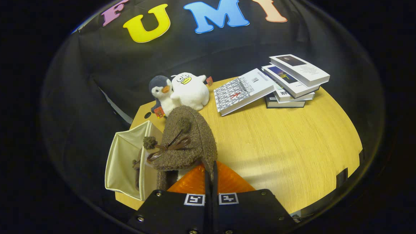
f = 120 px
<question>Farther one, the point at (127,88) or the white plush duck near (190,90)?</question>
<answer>point at (127,88)</answer>
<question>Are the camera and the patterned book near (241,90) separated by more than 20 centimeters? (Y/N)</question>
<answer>Y</answer>
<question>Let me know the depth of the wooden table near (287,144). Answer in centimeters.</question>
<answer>30.3</answer>
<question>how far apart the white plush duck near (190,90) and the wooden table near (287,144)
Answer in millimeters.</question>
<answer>435</answer>
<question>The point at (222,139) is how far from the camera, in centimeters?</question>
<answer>40.4</answer>
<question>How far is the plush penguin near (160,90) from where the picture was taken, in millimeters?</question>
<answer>446</answer>
